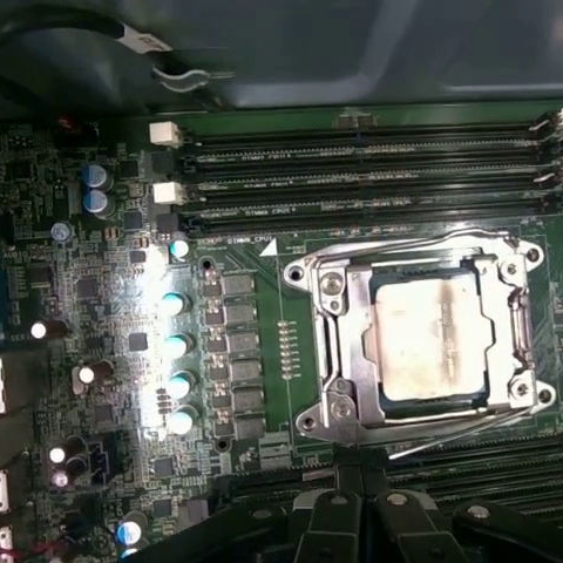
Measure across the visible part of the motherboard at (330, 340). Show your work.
True size ≈ 14.1 cm
Opposite edges: (330, 108), (330, 481)
Apparent size = 481 - 108 = 373 px
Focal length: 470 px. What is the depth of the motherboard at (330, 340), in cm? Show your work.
Depth = focal length × true size / apparent size = 470 × 14.1 / 373 = 17.8 cm
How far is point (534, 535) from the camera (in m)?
0.10
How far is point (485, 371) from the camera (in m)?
0.18
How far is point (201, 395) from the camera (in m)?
0.17
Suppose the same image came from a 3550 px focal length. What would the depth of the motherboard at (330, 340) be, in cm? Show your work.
Depth = focal length × true size / apparent size = 3550 × 14.1 / 373 = 134.2 cm
